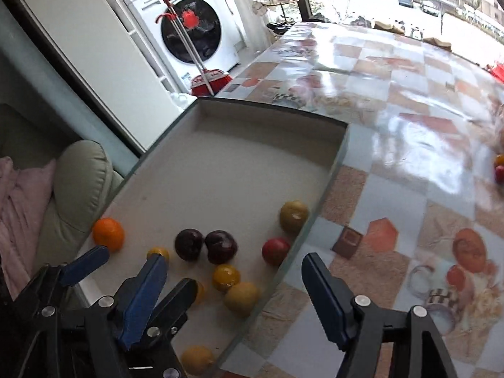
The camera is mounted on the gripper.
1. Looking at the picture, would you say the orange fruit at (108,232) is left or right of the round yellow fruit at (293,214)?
left
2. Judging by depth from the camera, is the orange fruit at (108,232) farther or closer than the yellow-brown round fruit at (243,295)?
farther
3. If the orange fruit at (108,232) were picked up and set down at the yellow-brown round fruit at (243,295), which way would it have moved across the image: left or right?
right
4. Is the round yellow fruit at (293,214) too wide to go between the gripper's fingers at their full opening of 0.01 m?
yes
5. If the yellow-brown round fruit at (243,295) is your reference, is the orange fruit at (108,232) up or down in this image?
up
